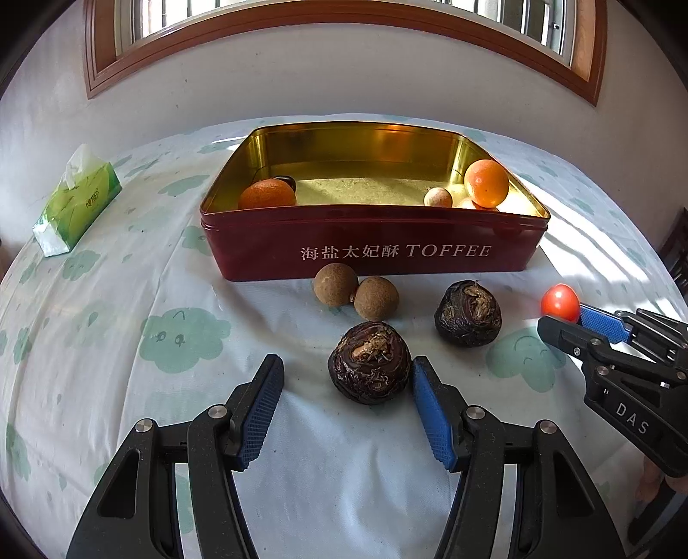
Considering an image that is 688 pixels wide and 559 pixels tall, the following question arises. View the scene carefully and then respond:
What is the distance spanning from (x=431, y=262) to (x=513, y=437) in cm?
11.9

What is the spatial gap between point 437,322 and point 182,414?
0.14 metres

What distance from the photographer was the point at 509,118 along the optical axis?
1.639ft

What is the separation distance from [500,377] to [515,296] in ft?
0.22

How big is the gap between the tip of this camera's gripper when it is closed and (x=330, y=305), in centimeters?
3.0

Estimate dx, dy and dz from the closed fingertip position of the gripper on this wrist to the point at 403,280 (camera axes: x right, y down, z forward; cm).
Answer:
(3.7, -4.1, 3.4)

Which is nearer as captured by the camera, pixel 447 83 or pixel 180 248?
pixel 180 248

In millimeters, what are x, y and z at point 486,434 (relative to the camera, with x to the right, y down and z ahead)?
(41, 42, 61)

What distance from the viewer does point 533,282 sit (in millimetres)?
169

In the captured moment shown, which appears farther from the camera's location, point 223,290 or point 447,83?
point 447,83

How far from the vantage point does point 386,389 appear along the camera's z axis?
10.4 cm

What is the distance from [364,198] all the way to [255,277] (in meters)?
0.12

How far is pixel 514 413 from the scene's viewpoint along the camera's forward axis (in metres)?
0.11

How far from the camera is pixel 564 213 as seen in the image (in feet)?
0.83

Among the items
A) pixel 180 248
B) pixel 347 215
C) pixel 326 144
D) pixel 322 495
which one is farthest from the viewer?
pixel 326 144

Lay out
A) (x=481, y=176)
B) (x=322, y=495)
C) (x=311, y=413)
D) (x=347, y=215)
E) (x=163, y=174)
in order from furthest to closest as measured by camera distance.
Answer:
(x=163, y=174)
(x=481, y=176)
(x=347, y=215)
(x=311, y=413)
(x=322, y=495)

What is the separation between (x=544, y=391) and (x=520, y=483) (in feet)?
0.30

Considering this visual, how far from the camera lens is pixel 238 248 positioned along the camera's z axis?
14.0 cm

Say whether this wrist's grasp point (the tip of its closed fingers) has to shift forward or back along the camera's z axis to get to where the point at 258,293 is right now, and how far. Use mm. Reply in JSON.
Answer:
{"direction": "forward", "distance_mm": 24}

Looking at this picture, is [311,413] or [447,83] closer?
[311,413]

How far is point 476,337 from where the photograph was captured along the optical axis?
12.3 centimetres

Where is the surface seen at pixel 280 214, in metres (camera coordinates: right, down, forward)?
(-0.033, -0.039, 0.127)

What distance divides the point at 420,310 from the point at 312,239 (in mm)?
74

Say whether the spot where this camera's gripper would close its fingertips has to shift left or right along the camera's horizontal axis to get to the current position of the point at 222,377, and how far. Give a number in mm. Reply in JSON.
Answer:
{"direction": "left", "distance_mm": 63}

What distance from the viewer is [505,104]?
47.0 cm

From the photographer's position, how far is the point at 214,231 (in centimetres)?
13.0

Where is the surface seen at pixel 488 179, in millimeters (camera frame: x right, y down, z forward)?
(98, -76, 151)
